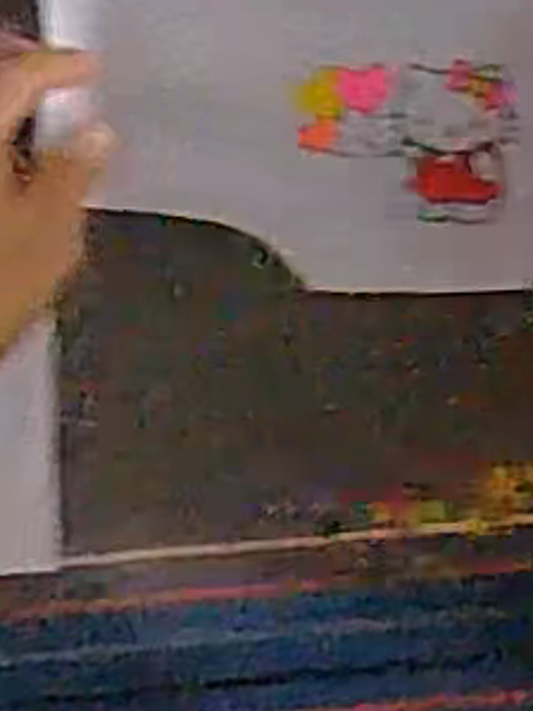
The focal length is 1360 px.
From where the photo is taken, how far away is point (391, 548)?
50.6cm

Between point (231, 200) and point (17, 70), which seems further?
point (231, 200)

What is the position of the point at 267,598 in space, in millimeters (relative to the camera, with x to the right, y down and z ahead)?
(1, 85, 497)

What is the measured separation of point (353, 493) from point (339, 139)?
13.6 cm

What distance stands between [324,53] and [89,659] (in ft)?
0.795

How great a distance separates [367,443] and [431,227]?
0.280ft

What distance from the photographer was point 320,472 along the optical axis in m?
0.507

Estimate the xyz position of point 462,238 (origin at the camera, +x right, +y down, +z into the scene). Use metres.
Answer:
(0.075, -0.044, 0.515)

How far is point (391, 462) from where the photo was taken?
51.0cm

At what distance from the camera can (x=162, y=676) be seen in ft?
1.584

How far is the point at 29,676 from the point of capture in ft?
1.526

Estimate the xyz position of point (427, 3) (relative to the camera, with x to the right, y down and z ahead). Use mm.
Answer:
(63, -139, 527)

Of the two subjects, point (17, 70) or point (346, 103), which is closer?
point (17, 70)

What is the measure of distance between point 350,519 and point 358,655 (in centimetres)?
4.7

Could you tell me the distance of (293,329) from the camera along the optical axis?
20.21 inches

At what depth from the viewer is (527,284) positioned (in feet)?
1.680

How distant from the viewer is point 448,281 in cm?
51.5

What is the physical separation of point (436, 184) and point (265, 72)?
0.278ft

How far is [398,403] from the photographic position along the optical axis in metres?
0.512
